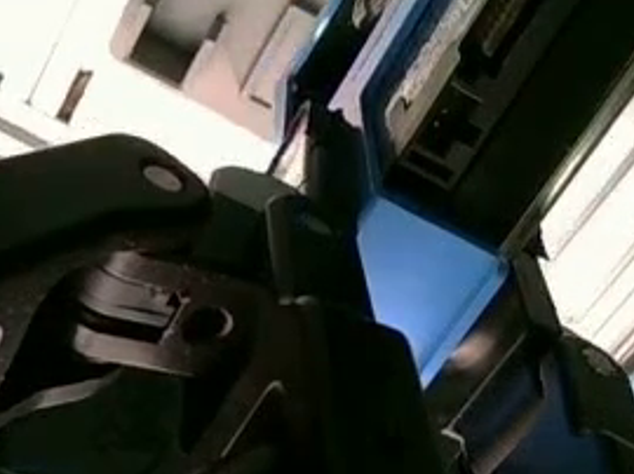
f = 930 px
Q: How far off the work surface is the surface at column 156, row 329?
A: 38.5 cm
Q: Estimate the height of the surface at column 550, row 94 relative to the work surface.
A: 35.5 cm
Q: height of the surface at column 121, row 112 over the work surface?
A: 0.0 cm
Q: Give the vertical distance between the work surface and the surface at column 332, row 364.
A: 40.5 cm
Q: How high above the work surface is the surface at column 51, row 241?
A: 39.7 cm
